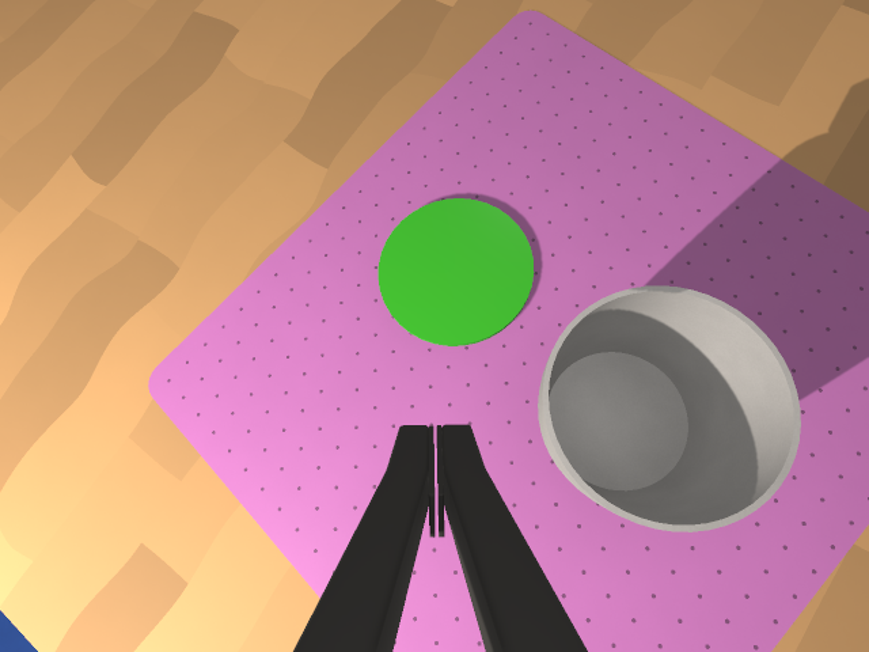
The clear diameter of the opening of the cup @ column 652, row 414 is 8 centimeters.
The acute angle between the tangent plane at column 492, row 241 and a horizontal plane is 0°.
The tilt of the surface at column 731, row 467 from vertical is 4°.
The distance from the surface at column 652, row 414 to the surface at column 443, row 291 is 12 centimeters.
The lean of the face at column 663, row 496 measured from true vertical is 7°.
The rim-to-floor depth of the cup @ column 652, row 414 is 8 centimeters.
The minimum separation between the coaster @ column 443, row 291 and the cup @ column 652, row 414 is 4 centimeters.
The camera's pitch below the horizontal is 73°.
